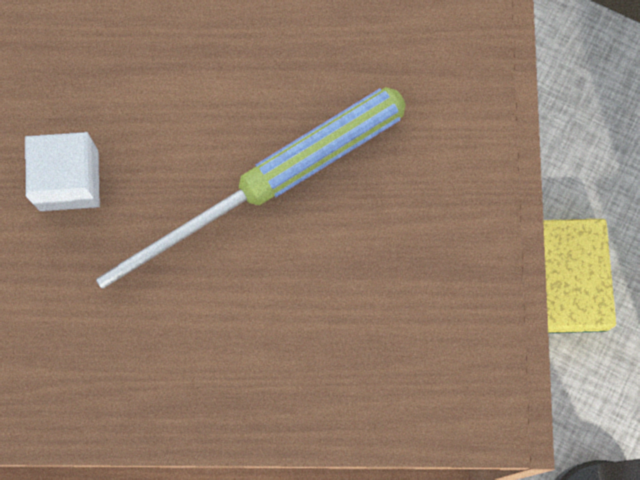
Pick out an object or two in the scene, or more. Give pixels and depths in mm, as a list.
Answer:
- cube (62, 171): 423 mm

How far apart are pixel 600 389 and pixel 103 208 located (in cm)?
62.6

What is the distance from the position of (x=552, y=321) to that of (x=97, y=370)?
590 millimetres

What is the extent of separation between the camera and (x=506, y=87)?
0.456m

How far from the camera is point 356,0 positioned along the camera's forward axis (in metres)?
0.465

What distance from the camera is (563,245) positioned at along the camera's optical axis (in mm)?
963

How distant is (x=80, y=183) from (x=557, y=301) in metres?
0.608

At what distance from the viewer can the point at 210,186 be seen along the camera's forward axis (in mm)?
446

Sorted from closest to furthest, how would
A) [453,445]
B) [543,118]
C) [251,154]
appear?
[453,445]
[251,154]
[543,118]

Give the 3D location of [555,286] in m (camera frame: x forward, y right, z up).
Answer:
(0.955, 0.200, -0.039)

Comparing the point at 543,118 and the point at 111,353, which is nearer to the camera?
the point at 111,353

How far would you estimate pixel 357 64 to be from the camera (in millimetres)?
458

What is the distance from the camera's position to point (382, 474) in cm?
59.0

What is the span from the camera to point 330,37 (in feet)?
1.514

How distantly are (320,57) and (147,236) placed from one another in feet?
0.332

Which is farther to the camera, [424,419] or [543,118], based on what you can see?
[543,118]

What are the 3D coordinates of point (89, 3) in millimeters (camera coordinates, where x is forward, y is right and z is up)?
(466, -95, 98)

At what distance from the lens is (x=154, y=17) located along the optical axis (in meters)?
0.464
